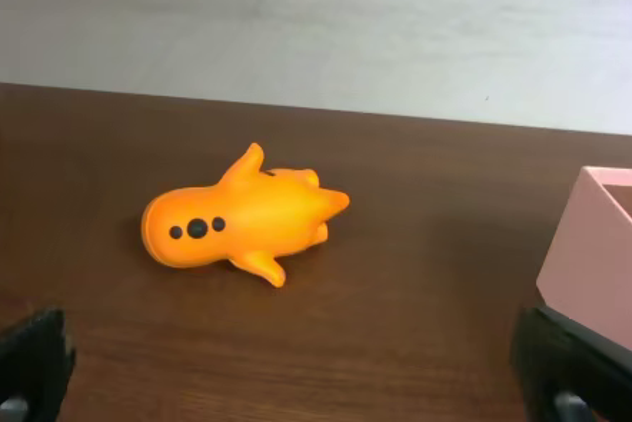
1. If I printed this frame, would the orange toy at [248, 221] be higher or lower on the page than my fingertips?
The orange toy at [248, 221] is higher in the frame.
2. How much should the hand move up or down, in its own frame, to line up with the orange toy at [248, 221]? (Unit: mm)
The gripper should go 104 millimeters down.
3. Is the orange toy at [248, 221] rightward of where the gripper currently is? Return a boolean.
False
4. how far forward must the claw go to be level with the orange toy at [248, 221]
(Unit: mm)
Around 202 millimeters to go.
